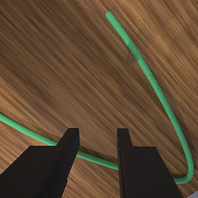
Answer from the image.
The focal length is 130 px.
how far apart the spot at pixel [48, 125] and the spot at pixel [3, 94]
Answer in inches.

2.4 in

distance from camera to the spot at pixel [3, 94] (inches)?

6.2 in

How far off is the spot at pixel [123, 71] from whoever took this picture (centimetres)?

13.8 cm

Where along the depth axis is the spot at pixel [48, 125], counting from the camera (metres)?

0.163 m

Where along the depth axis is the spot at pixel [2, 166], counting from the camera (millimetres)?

186 mm

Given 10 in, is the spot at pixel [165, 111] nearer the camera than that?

yep

